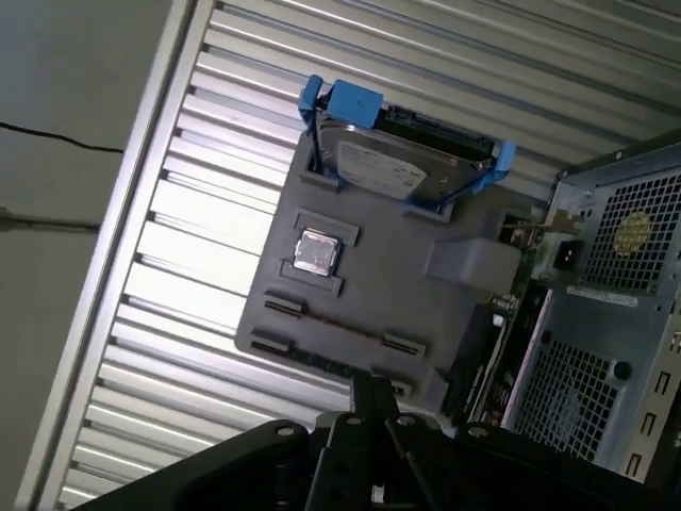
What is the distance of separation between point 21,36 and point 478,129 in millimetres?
1392

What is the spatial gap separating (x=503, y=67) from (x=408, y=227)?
0.170 m

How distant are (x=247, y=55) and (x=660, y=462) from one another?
0.410 m

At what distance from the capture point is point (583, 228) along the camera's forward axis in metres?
0.334

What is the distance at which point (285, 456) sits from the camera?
3.94 inches

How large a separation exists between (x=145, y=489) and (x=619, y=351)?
0.249m

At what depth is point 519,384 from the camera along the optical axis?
1.060 feet

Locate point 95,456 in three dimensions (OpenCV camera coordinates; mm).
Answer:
(-224, 178, 379)

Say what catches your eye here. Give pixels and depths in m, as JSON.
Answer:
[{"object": "ram", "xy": [479, 357], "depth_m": 0.304}]

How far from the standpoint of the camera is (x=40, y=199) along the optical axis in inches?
46.44

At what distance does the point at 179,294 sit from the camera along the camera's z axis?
0.377 meters

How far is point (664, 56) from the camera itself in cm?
37.9

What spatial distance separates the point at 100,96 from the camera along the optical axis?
117.9cm

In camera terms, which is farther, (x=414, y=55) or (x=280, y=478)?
(x=414, y=55)

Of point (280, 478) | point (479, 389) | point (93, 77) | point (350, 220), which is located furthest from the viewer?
point (93, 77)

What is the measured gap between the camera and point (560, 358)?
11.28 inches

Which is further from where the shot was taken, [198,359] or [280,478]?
[198,359]

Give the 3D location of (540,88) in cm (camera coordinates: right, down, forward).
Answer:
(18.0, -15.6, 37.8)
